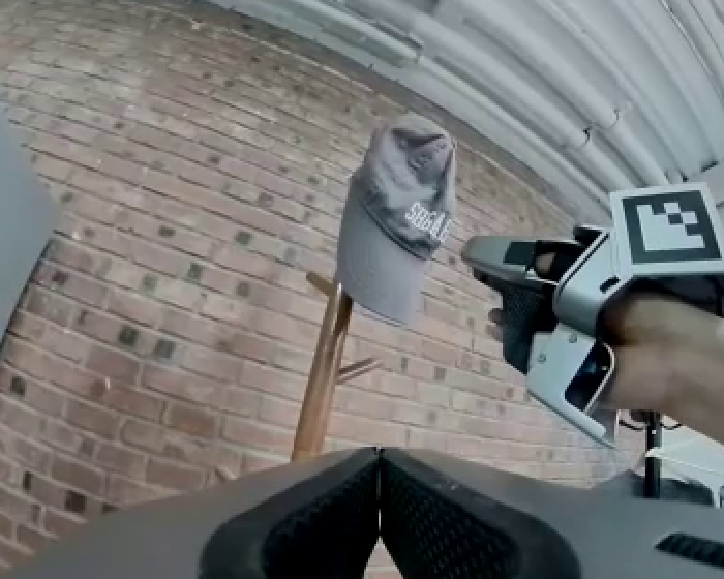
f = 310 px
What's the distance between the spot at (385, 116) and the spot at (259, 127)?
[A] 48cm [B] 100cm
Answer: A
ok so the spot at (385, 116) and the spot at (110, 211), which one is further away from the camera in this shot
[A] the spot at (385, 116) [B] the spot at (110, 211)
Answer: A
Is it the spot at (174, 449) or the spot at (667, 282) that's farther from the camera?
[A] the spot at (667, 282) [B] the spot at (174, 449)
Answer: B
